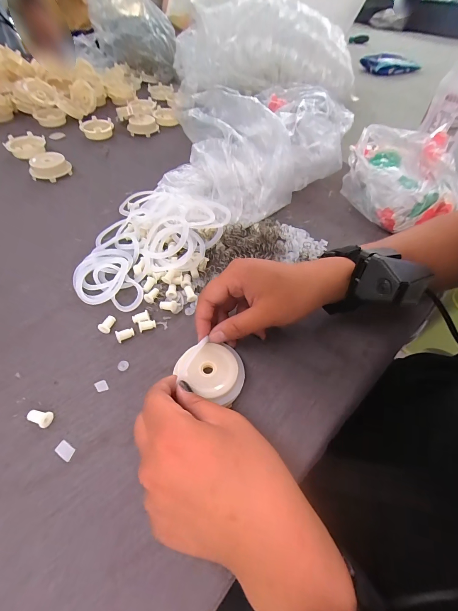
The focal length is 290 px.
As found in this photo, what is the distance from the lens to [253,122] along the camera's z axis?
0.444 metres

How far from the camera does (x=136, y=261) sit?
333mm

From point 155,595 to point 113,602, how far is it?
0.076ft

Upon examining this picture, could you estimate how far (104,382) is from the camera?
244mm

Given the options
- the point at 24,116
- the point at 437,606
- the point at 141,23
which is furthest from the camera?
the point at 141,23

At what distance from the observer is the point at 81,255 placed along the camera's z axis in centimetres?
33.8

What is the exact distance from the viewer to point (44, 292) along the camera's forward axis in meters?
0.305

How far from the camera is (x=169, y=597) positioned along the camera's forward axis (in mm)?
166

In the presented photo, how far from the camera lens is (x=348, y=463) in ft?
0.928

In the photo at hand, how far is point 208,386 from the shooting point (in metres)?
0.230

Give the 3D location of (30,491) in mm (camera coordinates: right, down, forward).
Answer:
(-132, 124, 193)

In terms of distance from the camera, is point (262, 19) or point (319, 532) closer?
point (319, 532)

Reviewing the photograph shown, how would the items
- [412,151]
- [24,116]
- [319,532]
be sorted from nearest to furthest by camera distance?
1. [319,532]
2. [412,151]
3. [24,116]

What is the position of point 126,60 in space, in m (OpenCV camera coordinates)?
(-0.256, -0.610, 0.720)

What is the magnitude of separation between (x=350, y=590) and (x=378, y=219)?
1.250 ft

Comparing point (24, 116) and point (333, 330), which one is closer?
point (333, 330)

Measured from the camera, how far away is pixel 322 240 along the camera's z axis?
376 mm

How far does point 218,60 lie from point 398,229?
626 millimetres

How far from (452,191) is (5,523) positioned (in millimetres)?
535

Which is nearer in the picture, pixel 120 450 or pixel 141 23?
pixel 120 450

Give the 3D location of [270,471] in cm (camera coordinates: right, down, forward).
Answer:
(2.2, 8.9, 15.5)

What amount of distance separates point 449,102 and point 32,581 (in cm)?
65.5

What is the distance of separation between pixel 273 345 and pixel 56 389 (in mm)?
192
